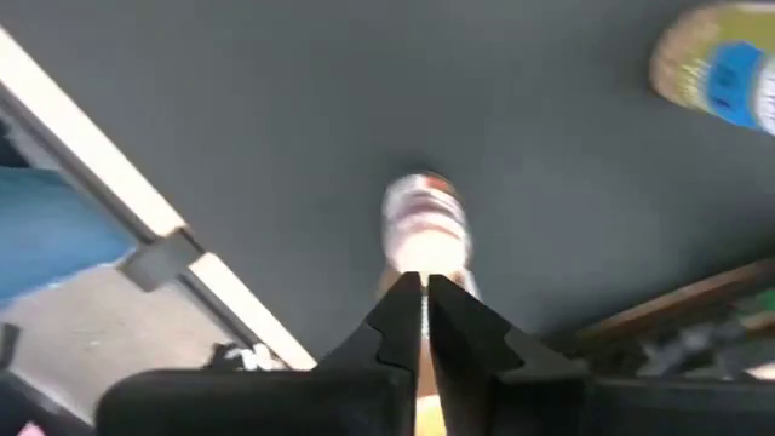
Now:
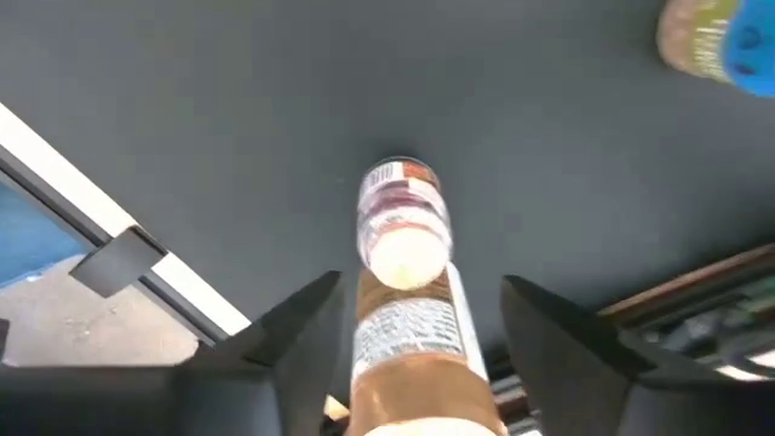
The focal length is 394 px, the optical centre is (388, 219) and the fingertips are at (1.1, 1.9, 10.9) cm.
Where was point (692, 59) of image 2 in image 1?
[679, 92]
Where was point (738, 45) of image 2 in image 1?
[717, 82]
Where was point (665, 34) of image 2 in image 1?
[655, 70]
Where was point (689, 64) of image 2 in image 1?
[677, 96]
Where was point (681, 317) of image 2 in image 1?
[677, 328]
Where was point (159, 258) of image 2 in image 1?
[197, 257]
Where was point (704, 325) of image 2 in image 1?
[699, 336]
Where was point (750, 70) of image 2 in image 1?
[728, 105]
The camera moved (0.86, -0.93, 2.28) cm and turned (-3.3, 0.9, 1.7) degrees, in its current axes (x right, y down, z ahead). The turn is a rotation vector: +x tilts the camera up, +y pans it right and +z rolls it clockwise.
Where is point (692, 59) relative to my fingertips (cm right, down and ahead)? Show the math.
Same point in image 1: (679, 92)
Lens distortion: small
Without the rotation = (679, 92) rotated by (3.3, -0.9, -1.7) degrees = (671, 59)
Shift in x = 671 - 692 = -21 px
Pixels from centre = 671 - 388 = 283 px
Depth = (focal length * move right - pixels from centre * move ahead) / shift = (394 * 0.86 - 283 * 2.28) / (-21) = (338.84 - 645.24) / (-21) = -306.4 / (-21) = 14.6 cm
Right of the camera: about 11.4 cm
Down from the camera: about -6.0 cm
From the fingertips = (right, down, depth) - fingertips = (11.4, -6.0, 14.6) - (1.1, 1.9, 10.9) = (10.3, -7.9, 3.7) cm
Between the fingers? no
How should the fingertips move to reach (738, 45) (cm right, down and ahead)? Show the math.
Same point in image 1: (717, 82)
Lens distortion: small, but the parallax is too slight for a reliable depth
Depth: about 13.2 cm
Right of the camera = (x - centre x) * depth / focal length = (738 - 388) * 13.2 / 394 = 11.7 cm
Down from the camera = (y - centre y) * depth / focal length = (45 - 219) * 13.2 / 394 = -5.8 cm
From the fingertips = (right, down, depth) - fingertips = (11.7, -5.8, 13.2) - (1.1, 1.9, 10.9) = (10.6, -7.7, 2.3) cm
Between the fingers? no
